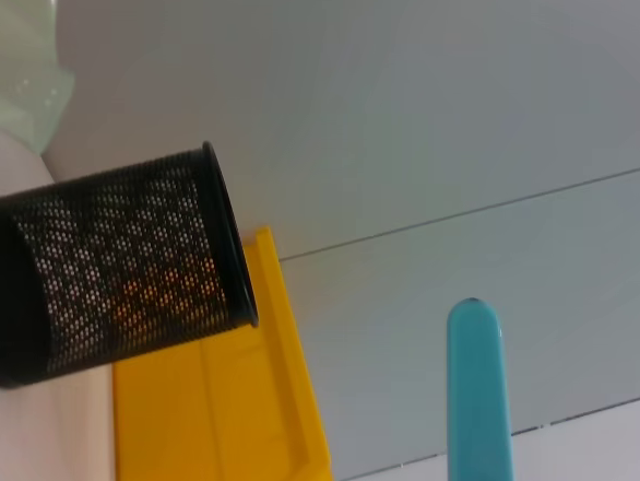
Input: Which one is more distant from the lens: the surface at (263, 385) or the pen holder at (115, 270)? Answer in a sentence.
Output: I'd go with the surface at (263, 385).
